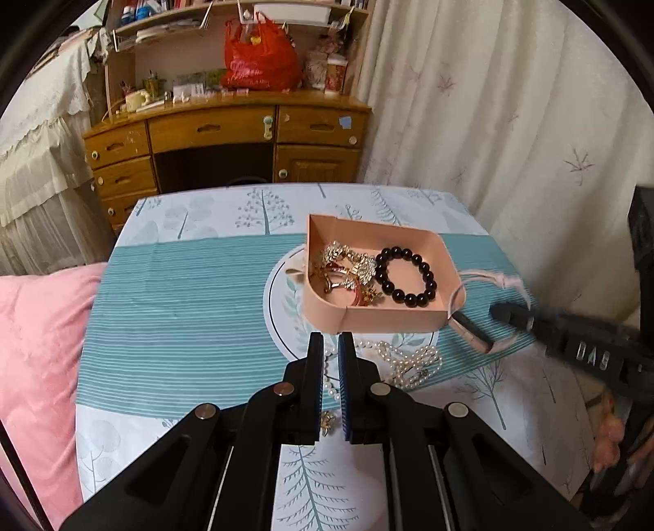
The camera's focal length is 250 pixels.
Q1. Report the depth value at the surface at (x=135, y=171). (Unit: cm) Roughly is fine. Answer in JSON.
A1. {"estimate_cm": 73}

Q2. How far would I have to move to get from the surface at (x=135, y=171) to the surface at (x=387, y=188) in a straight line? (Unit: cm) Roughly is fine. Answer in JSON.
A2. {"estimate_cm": 96}

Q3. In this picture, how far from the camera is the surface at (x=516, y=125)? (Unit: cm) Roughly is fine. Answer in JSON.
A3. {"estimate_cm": 34}

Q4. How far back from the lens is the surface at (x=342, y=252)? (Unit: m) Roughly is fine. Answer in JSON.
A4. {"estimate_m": 0.31}

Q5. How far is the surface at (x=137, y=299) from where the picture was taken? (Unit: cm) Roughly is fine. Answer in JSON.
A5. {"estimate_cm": 23}

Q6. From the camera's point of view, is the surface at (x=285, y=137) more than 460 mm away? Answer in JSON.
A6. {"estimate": true}

